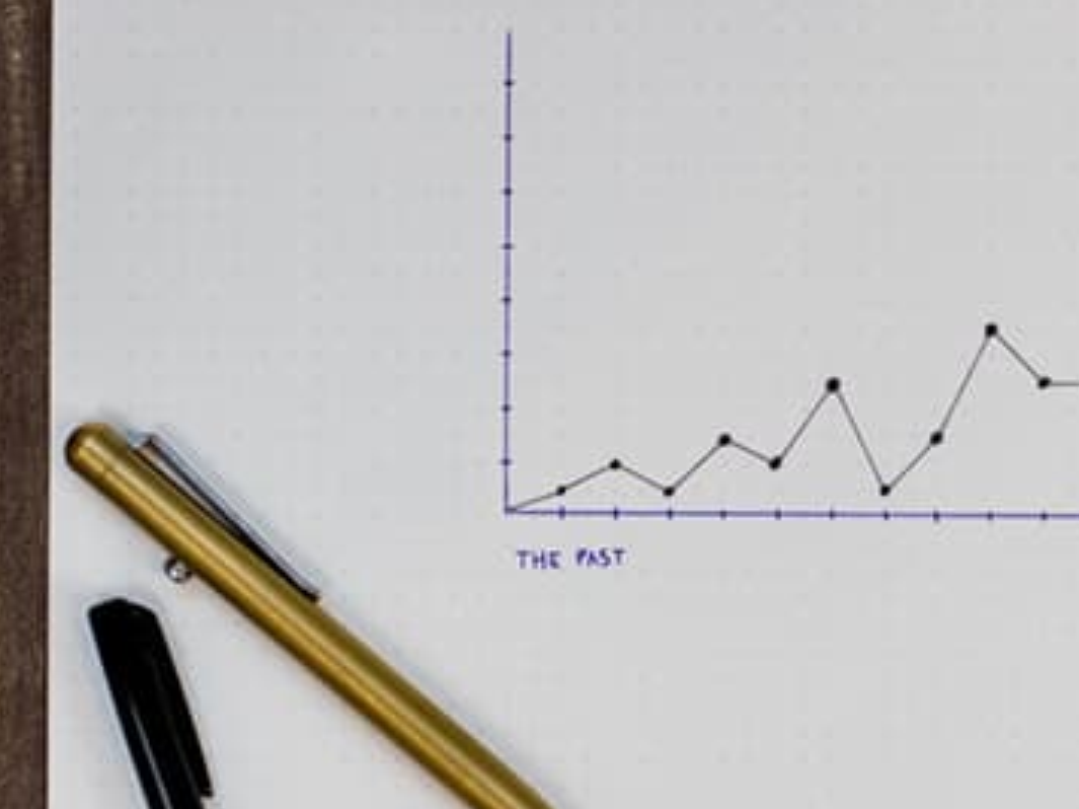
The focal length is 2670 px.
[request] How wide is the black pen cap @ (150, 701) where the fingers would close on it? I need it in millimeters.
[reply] 14 millimeters
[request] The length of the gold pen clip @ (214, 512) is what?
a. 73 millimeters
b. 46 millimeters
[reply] b
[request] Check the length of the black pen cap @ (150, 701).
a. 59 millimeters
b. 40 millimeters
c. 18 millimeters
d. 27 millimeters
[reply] b
